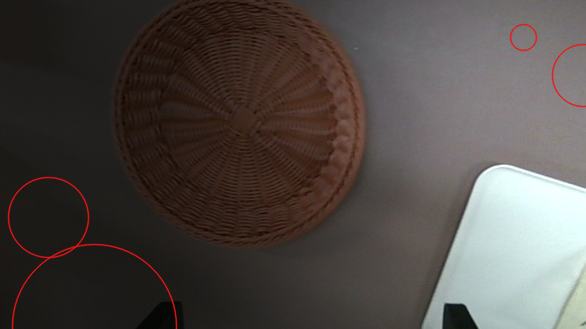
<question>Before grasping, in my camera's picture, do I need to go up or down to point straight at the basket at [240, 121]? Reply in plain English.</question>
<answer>Needs to go up.</answer>
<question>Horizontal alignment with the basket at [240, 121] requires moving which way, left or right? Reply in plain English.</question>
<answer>The basket at [240, 121]? left.</answer>
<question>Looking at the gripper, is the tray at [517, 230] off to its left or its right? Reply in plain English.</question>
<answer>I'd say right.</answer>
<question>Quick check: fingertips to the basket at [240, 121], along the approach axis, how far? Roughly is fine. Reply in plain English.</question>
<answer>Approx. 391 mm.</answer>
